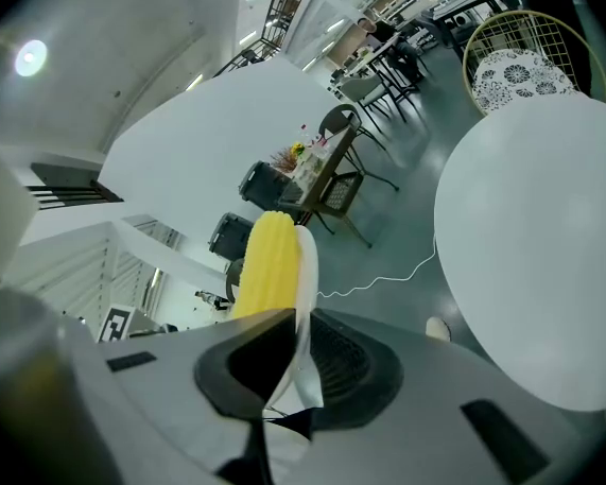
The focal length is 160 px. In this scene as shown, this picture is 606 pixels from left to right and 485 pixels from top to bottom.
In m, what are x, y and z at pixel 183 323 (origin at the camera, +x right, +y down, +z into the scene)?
(-4.590, 3.134, 5.017)

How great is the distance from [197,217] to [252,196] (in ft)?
3.69

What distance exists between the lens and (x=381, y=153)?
4.976 ft

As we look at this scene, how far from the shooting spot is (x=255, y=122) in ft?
7.27

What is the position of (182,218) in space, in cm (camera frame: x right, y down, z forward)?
(-200.9, -38.6, 228.8)

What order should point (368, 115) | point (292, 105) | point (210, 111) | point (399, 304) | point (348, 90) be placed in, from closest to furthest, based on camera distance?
point (399, 304) → point (348, 90) → point (368, 115) → point (210, 111) → point (292, 105)

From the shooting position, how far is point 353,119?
7.949 ft

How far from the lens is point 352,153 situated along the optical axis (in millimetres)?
2007

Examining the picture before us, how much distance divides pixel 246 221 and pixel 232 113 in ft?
6.05

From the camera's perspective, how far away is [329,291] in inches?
51.69

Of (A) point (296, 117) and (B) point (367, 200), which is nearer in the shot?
(B) point (367, 200)

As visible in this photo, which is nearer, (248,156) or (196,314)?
(248,156)

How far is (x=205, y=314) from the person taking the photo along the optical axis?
5.28 metres

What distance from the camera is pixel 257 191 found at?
6.552 feet

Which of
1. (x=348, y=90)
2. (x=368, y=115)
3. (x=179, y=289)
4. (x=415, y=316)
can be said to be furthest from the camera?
(x=179, y=289)

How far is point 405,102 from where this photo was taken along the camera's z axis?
1.48 metres

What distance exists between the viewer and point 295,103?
2.36 m

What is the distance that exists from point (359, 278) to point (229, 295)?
145.2 cm

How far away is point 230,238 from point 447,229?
6.927 ft

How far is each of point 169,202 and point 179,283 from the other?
3861 mm

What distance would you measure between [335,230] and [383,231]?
0.58 m

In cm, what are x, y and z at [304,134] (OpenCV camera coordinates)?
(0.4, -67.2, 87.5)

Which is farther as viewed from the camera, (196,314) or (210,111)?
(196,314)
